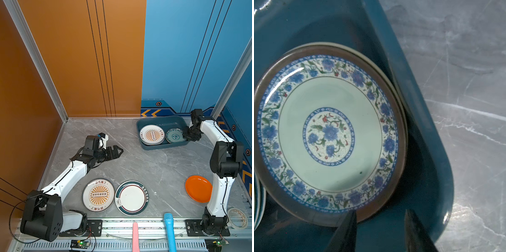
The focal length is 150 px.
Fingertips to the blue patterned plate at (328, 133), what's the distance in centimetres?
8.7 centimetres.
